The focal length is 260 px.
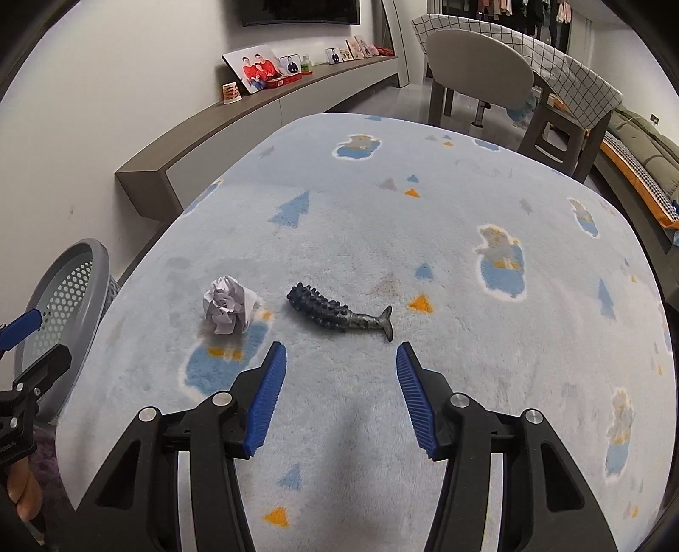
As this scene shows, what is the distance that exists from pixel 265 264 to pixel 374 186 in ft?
0.470

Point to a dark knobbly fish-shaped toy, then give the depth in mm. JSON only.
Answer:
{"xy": [335, 316], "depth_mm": 165}

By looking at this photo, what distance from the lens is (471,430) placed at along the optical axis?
0.203 feet

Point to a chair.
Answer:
[480,81]

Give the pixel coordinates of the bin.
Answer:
(54,306)

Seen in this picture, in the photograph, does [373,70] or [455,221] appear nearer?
[455,221]

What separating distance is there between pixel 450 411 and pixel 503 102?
0.914m

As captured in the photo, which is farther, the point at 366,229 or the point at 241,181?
the point at 241,181

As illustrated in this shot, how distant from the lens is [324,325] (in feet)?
0.559

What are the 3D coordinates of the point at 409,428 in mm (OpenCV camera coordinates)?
(41, 82, 135)

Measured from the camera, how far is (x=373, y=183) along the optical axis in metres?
0.265

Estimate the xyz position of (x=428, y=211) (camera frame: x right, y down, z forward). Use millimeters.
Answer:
(86, -77, 238)

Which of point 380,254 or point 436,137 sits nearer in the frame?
point 380,254

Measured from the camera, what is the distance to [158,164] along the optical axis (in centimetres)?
48.3

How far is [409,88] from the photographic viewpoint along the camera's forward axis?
2.207 m

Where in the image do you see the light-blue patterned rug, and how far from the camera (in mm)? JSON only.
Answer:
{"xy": [424, 237], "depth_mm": 218}

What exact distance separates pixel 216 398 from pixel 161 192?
687mm

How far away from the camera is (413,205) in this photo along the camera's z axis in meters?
0.243

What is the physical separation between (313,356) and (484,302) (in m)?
0.134

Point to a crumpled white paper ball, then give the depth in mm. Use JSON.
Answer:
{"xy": [227, 309], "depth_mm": 151}

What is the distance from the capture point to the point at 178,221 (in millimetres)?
250

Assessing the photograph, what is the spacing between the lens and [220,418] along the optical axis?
67 mm
